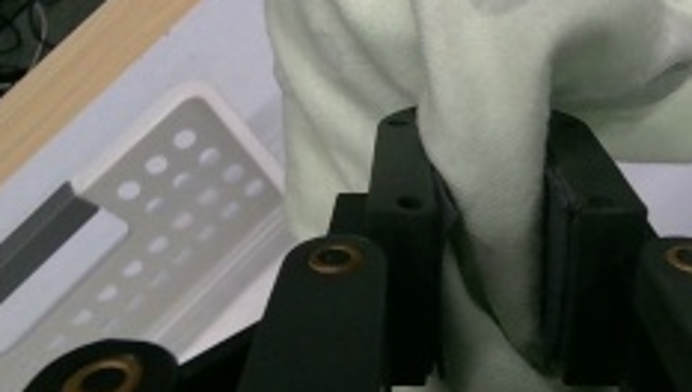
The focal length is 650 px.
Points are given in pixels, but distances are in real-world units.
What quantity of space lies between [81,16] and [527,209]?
1.612m

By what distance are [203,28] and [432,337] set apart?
33.7 centimetres

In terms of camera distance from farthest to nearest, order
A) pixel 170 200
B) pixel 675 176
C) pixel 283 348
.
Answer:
pixel 170 200 > pixel 675 176 > pixel 283 348

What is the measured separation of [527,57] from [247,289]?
0.237 meters

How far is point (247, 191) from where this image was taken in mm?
297

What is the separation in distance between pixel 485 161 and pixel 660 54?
0.125ft

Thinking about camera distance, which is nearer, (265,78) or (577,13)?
(577,13)

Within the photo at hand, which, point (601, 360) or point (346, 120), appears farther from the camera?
point (346, 120)

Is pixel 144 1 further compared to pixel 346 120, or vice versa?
pixel 144 1

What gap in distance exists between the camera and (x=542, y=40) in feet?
0.283

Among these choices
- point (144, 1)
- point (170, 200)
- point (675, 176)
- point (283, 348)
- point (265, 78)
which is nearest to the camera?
point (283, 348)

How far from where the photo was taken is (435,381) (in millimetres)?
91

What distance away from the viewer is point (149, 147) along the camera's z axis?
25.8 centimetres

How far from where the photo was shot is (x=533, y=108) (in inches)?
3.36

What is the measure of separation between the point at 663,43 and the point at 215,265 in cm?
24.9

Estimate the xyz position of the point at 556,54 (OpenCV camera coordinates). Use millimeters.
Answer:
(30, -20, 88)

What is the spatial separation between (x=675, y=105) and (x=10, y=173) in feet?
1.404

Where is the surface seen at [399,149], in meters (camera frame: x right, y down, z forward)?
(0.008, -0.007, 0.094)

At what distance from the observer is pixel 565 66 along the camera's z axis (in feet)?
0.302

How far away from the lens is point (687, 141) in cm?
11.4

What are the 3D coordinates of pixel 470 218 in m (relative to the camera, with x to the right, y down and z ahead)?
(0.017, 0.003, 0.088)

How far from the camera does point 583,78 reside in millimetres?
95

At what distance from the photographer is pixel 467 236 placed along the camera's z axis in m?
0.089
